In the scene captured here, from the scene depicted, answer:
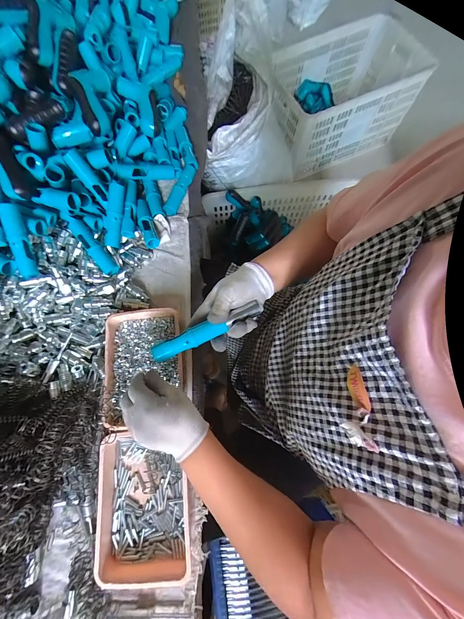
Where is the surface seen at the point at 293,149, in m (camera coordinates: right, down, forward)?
(0.267, -0.704, 1.113)

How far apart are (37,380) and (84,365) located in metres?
0.083

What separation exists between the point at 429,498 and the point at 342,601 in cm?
13.6

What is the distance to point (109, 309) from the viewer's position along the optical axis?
0.451 m

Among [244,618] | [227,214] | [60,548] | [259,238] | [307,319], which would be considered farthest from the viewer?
[227,214]

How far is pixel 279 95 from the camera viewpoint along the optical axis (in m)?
1.184

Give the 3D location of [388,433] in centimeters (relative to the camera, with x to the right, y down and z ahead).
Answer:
(12.9, 10.4, 20.7)

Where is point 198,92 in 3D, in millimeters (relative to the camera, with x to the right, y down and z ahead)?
(-97, -594, 678)

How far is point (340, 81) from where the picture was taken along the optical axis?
4.438 feet

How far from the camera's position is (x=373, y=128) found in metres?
1.204

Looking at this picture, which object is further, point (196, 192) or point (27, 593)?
point (196, 192)

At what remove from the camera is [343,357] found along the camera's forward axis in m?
0.259

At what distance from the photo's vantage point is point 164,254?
52.3 cm

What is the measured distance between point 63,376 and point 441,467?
0.506 m

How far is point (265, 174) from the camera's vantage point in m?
1.003

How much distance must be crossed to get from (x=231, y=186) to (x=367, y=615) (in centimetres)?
101.1

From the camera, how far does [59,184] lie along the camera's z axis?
1.396ft

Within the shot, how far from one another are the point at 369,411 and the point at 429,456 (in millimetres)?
51

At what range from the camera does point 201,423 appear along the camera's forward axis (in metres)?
0.311

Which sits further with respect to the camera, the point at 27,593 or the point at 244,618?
the point at 244,618

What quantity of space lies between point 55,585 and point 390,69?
1.887 metres

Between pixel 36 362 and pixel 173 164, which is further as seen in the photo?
pixel 173 164

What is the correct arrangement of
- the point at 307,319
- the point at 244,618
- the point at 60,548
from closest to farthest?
the point at 307,319 < the point at 60,548 < the point at 244,618
